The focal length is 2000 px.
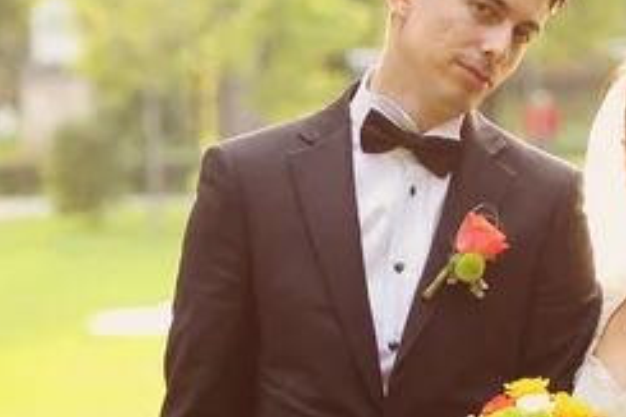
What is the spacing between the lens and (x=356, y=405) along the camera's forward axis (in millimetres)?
3549

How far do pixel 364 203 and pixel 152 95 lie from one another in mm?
32805

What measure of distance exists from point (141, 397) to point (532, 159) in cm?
1162

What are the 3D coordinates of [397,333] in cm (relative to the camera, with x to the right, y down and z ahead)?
(15, 22, 359)

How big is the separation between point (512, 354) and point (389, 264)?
28 cm

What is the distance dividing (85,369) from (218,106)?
2689 centimetres

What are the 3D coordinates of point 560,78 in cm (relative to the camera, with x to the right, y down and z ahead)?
(740, -389, 5978)

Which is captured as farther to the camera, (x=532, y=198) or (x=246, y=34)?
(x=246, y=34)

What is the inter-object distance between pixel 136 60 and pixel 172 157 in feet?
44.0

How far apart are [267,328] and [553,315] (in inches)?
21.1

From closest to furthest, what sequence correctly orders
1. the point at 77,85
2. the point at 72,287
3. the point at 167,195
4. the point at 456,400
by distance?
1. the point at 456,400
2. the point at 72,287
3. the point at 167,195
4. the point at 77,85

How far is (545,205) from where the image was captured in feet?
12.1

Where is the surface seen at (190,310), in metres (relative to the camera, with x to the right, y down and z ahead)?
(-0.22, 0.18, 3.61)

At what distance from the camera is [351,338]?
11.6ft

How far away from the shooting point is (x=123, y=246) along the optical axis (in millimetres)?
31092

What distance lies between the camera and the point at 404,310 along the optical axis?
3.60 metres

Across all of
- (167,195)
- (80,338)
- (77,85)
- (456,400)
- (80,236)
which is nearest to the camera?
(456,400)

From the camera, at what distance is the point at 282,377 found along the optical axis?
142 inches

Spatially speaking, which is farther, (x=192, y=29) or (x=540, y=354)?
(x=192, y=29)

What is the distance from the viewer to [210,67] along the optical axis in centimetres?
3548

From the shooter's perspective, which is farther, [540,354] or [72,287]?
[72,287]

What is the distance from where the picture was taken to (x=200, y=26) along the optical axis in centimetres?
3498

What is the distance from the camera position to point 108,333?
19.2 metres
